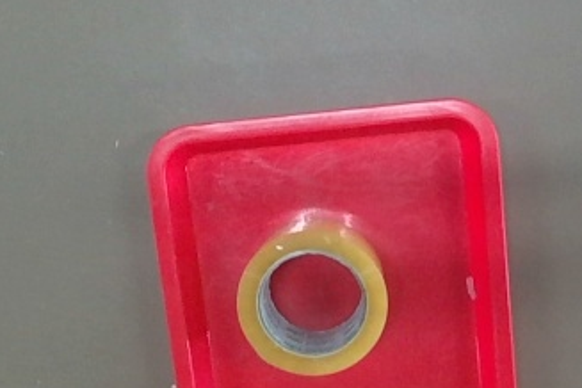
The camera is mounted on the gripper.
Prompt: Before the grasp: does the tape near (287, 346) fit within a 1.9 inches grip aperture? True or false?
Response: false

